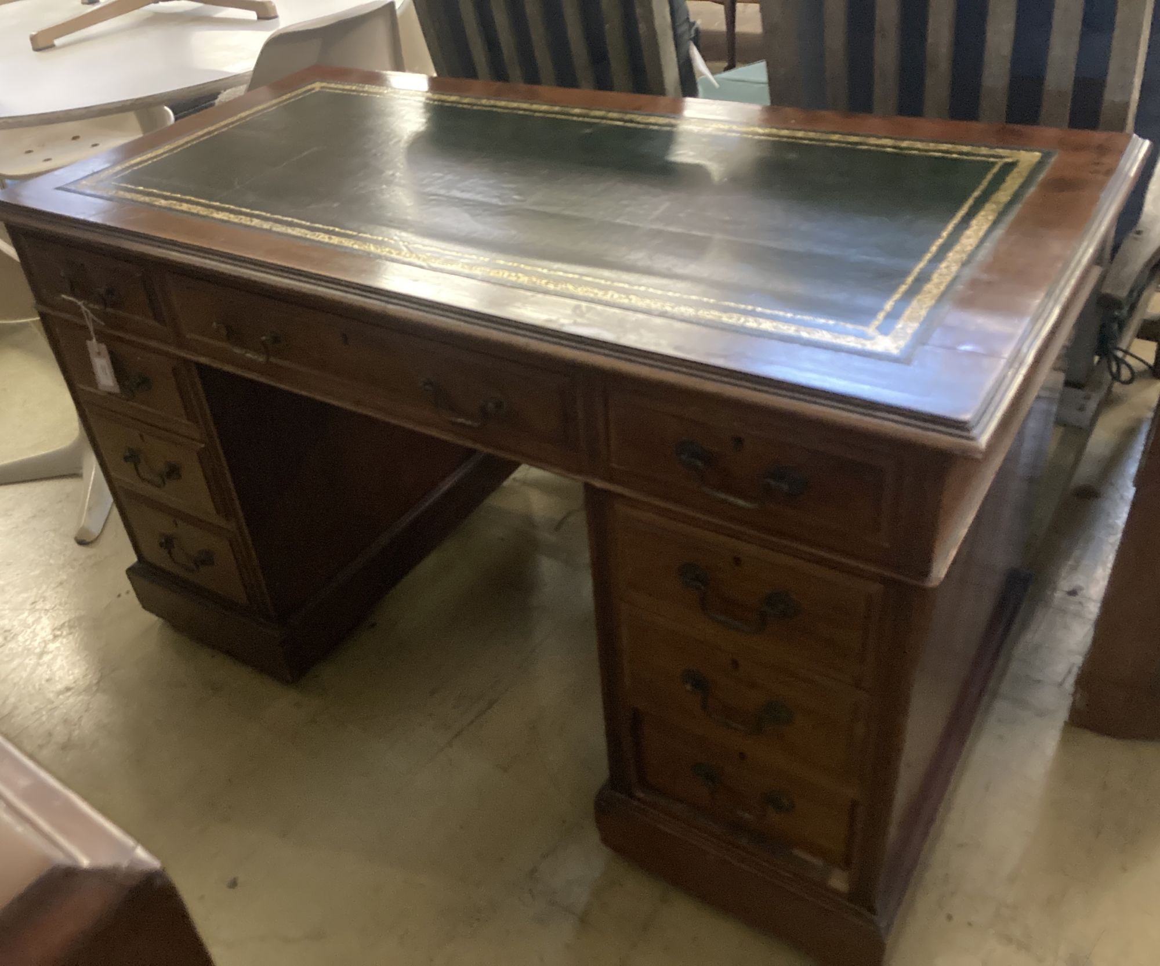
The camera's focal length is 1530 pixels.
distance from the brass drawer handle at (x=768, y=481) to the carved drawer front at (x=390, y=369) is roughly 0.46 metres
The white string tag at (x=96, y=350) lies at roughly 2.03 metres from the camera.
The z-distance from the camera to point (x=361, y=209) is 1.80 metres.
The z-distance from the camera to the carved drawer front at (x=390, y=369) is 1.70 metres.
Measured in 3D, the distance from the white string tag at (x=96, y=350) to point (x=361, y=209) is 0.47 metres.
